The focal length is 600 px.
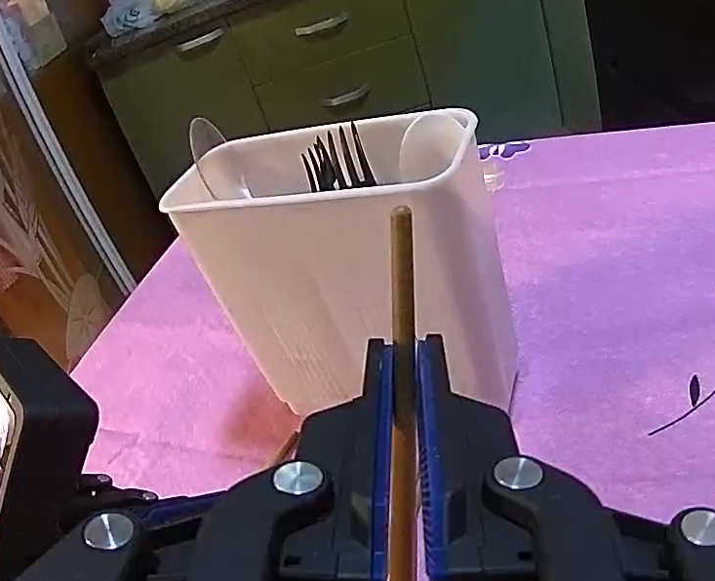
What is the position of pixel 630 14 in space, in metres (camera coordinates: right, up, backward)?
(0.594, 0.590, -1.110)

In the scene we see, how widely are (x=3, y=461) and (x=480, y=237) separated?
0.656 ft

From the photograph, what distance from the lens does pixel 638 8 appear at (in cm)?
106.9

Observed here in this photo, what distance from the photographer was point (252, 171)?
1.001 feet

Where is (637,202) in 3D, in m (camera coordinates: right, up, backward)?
(0.207, 0.062, -0.408)

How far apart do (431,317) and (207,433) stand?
19.1 centimetres

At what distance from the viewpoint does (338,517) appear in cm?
7.9

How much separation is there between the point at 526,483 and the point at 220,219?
201 mm

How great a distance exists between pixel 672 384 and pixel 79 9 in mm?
1857

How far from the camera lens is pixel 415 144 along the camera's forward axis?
0.26 metres

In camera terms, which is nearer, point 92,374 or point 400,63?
point 92,374

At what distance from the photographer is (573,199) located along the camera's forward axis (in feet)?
1.44

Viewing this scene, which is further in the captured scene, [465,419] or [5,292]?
[5,292]

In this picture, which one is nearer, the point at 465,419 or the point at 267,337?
the point at 465,419

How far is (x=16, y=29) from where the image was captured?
1161 mm

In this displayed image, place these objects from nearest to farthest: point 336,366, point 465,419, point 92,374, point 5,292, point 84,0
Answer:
point 465,419 → point 336,366 → point 92,374 → point 5,292 → point 84,0

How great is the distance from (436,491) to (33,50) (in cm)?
154.3

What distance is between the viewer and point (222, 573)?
0.07 metres

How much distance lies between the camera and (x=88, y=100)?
1.48 m

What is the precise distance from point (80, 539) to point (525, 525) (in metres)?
0.06

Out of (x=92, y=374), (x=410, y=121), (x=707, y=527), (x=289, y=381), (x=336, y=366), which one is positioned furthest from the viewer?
(x=92, y=374)

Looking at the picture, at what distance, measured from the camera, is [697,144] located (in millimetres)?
436

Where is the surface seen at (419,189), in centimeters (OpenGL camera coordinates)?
(2.2, 3.6, -21.0)
